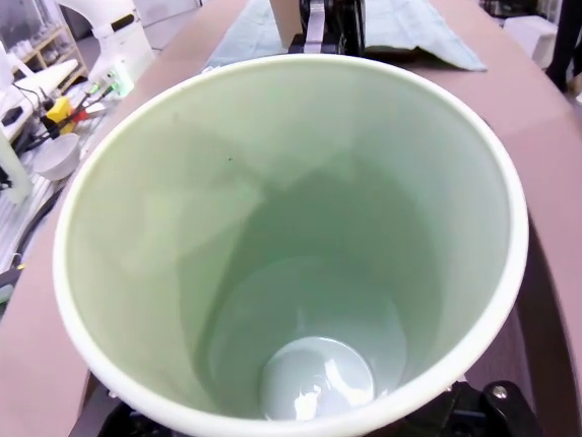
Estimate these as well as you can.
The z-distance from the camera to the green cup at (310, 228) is 16 cm.
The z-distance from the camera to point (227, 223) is 15 cm.
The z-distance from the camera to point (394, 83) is 11 cm.
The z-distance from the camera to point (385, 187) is 13 cm.
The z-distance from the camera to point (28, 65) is 236 cm.
